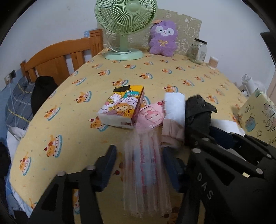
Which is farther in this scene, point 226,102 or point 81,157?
point 226,102

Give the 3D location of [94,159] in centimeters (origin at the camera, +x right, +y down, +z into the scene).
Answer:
(-5.4, 4.8, 11.5)

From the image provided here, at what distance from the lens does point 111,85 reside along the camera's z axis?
0.224 m

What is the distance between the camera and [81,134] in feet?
0.450

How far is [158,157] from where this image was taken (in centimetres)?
11.8

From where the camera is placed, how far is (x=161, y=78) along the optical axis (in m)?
0.263

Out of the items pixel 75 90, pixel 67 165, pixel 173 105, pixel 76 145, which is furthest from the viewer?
pixel 75 90

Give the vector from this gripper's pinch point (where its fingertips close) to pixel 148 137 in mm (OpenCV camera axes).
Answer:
(12, -13, 5)

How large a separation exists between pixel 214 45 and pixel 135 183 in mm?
792

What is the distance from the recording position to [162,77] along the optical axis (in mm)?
268

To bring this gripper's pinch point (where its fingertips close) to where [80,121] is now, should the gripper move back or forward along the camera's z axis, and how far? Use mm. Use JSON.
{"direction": "forward", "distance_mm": 22}

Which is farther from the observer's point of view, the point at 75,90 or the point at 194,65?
the point at 194,65

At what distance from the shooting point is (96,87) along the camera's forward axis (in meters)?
0.217

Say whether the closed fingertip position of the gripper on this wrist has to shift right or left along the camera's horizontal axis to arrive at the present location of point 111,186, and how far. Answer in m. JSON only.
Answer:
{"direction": "left", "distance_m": 0.029}

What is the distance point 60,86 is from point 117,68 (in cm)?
17.7

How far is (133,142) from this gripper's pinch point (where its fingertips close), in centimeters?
1.0

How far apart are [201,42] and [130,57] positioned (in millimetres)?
376

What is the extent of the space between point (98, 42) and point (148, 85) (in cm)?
49.8

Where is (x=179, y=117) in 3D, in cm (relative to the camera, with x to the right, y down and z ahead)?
(5.4, -0.4, 13.7)

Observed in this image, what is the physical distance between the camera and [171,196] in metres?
0.091

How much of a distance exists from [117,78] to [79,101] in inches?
4.50

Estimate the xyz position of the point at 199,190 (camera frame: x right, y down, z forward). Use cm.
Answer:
(3.5, 4.1, 4.4)

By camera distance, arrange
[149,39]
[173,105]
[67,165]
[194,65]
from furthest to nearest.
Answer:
[149,39] → [194,65] → [173,105] → [67,165]

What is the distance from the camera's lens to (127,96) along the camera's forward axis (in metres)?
0.151

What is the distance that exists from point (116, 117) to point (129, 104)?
24 mm

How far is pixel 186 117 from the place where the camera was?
0.142 metres

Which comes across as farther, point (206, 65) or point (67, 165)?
point (206, 65)
